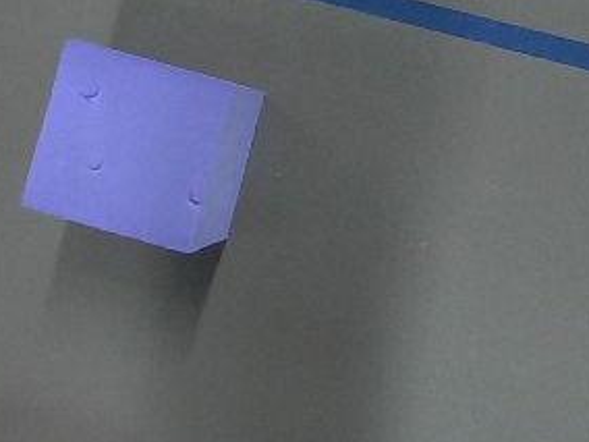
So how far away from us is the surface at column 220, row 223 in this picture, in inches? ~14.5 in
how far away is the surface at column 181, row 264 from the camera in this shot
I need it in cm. ~39.5 cm
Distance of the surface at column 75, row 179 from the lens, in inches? ~13.1 in
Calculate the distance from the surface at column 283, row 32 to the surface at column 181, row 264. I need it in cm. ~10.2 cm
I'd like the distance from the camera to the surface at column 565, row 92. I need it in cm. ~36.7 cm
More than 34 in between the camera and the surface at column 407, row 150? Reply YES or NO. NO
